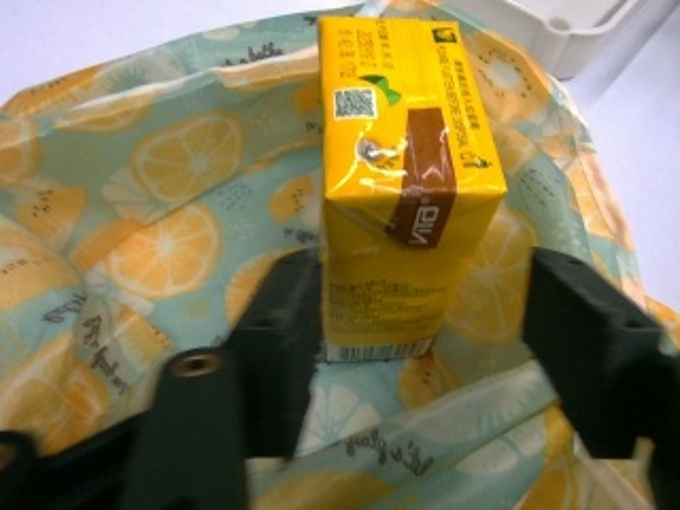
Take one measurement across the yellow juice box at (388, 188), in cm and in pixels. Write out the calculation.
Physical span ~ 3.8 cm
Endpoints: (325, 189), (503, 187)
Span in the image = sqrt((503 - 325)**2 + (189 - 187)**2) = 178 px
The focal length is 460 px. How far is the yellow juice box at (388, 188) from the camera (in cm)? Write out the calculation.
Distance from the camera = focal length * physical span / span in the image = 460 * 3.8 / 178 = 9.8 cm
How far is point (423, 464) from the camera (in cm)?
10.2
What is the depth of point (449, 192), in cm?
9.9
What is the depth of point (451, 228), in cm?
10.9
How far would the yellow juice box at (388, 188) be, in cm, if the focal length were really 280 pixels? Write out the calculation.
Distance from the camera = focal length * physical span / span in the image = 280 * 3.8 / 178 = 6.0 cm
